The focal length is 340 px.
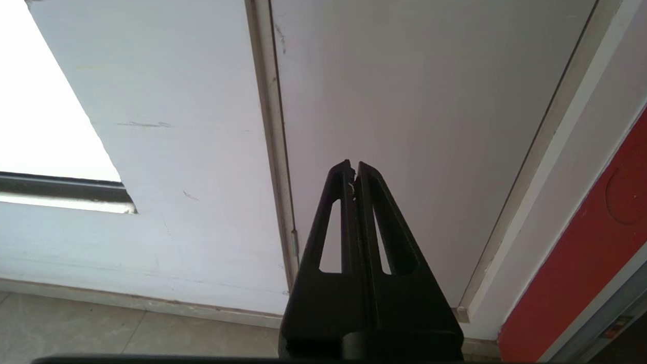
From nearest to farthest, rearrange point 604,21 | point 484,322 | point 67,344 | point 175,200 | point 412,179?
point 604,21 → point 412,179 → point 175,200 → point 484,322 → point 67,344

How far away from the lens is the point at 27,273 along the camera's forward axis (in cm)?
123.7

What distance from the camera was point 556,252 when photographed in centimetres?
75.4

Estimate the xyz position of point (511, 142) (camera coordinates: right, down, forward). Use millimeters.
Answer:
(374, -78, 668)

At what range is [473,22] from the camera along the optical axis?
0.547 m

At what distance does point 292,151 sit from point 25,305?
1307mm

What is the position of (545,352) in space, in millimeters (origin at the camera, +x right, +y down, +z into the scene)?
(510, 393, 760)

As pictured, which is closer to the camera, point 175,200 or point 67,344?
point 175,200

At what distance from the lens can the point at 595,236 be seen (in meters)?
0.633

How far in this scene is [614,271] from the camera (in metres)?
0.579

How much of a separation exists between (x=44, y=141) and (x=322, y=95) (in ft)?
2.560

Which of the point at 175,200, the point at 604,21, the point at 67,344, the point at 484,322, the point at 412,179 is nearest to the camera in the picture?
the point at 604,21

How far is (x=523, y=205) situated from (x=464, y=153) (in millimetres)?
192

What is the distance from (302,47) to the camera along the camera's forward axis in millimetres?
611

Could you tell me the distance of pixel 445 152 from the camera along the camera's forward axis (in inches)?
27.64

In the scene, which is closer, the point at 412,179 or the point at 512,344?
the point at 412,179

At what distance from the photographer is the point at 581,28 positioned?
53.2 cm

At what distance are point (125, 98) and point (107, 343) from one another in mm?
950

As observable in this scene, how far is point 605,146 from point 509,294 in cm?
47.5

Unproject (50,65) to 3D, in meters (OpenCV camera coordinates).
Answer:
(-0.602, -0.256, 0.740)

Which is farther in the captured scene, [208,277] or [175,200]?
[208,277]

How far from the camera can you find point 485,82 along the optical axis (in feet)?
1.979

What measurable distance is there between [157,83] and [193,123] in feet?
0.324
